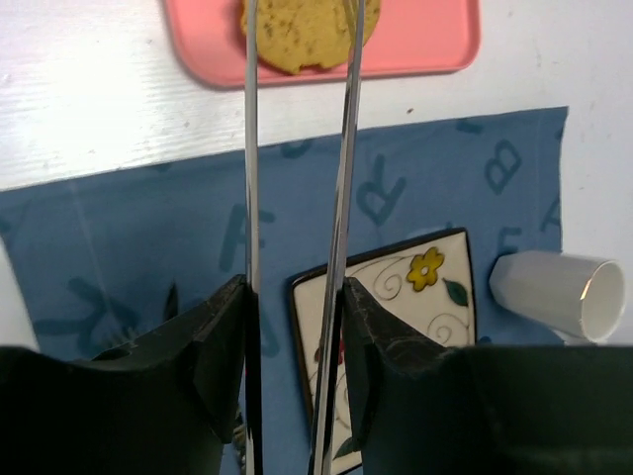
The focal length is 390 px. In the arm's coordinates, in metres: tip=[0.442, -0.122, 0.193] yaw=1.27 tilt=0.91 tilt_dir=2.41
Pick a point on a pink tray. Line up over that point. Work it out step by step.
Pink tray: at (420, 37)
Going straight down, the gripper lands at: (200, 245)
Gap right in the image: about 0.211 m
Gap up in the image: about 0.194 m
Image right, in the arm's axes = (cos(yaw), sin(yaw)) = (cos(1.27), sin(1.27)) = (0.296, 0.955)
Image up, in the arm's axes = (-sin(yaw), cos(yaw)) = (-0.955, 0.296)
Move = gap right * image right + gap up * image up = 0.211 * (0.296, 0.955) + 0.194 * (-0.955, 0.296) = (-0.123, 0.259) m
Goal = tip + move = (0.442, -0.122) + (-0.123, 0.259) = (0.319, 0.137) m
Length of the move = sqrt((-0.123)^2 + 0.259^2) = 0.287 m
Lined up before moving (within 0.02 m)? 0.287 >= 0.02, so no
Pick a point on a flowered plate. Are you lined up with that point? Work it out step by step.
Flowered plate: at (418, 277)
Going straight down, the gripper lands at: (200, 245)
Gap right in the image: about 0.219 m
Gap up in the image: about -0.042 m
Image right, in the arm's axes = (cos(yaw), sin(yaw)) = (cos(1.27), sin(1.27)) = (0.296, 0.955)
Image up, in the arm's axes = (-sin(yaw), cos(yaw)) = (-0.955, 0.296)
Move = gap right * image right + gap up * image up = 0.219 * (0.296, 0.955) + (-0.042) * (-0.955, 0.296) = (0.105, 0.197) m
Goal = tip + move = (0.442, -0.122) + (0.105, 0.197) = (0.547, 0.075) m
Length of the move = sqrt(0.105^2 + 0.197^2) = 0.223 m
Lined up (within 0.02 m)? 0.223 >= 0.02, so no
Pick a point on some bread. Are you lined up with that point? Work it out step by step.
Bread: at (302, 34)
Going straight down, the gripper lands at: (200, 245)
Gap right in the image: about 0.073 m
Gap up in the image: about 0.161 m
Image right, in the arm's axes = (cos(yaw), sin(yaw)) = (cos(1.27), sin(1.27)) = (0.296, 0.955)
Image up, in the arm's axes = (-sin(yaw), cos(yaw)) = (-0.955, 0.296)
Move = gap right * image right + gap up * image up = 0.073 * (0.296, 0.955) + 0.161 * (-0.955, 0.296) = (-0.132, 0.117) m
Goal = tip + move = (0.442, -0.122) + (-0.132, 0.117) = (0.310, -0.005) m
Length of the move = sqrt((-0.132)^2 + 0.117^2) = 0.176 m
Lined up (within 0.02 m)? 0.176 >= 0.02, so no
